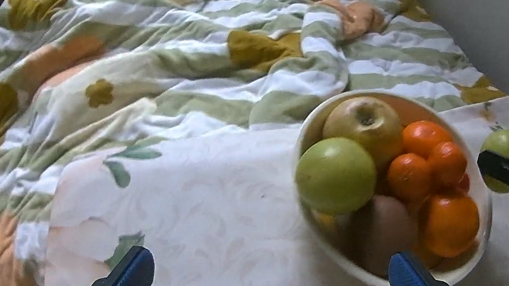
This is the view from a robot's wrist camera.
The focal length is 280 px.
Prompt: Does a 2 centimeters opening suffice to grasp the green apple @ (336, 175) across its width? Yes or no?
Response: No.

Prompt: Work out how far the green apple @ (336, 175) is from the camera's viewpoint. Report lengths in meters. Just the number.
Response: 0.171

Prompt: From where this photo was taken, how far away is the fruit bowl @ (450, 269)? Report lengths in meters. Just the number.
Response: 0.187

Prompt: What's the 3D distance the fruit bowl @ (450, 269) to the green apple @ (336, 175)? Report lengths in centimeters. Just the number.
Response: 13.3

